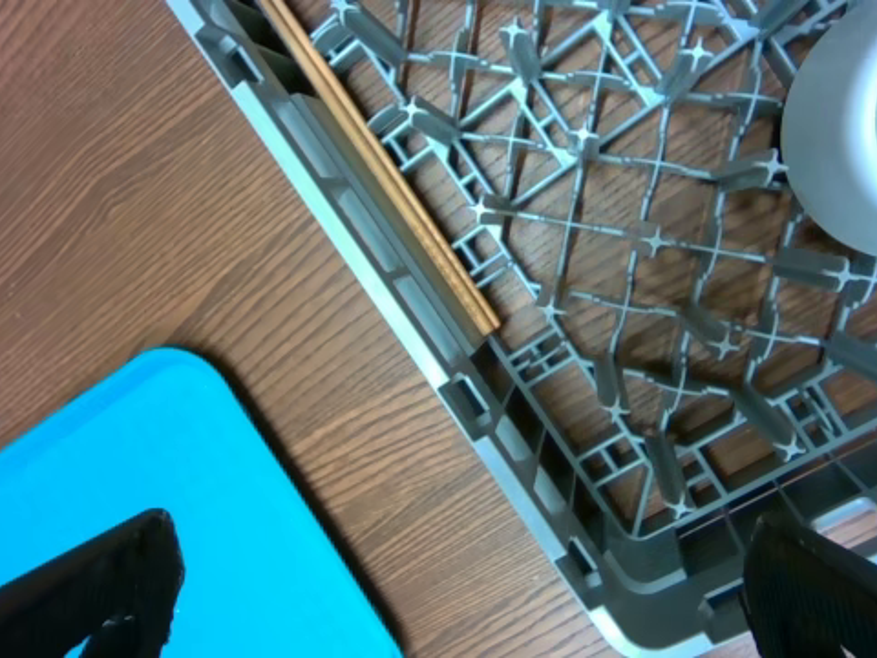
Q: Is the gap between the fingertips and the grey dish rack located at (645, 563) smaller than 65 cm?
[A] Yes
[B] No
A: [A] Yes
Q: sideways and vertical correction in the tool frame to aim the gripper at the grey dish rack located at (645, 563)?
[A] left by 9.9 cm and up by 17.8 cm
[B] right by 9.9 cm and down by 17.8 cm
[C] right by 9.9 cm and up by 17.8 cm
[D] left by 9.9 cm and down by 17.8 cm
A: [B] right by 9.9 cm and down by 17.8 cm
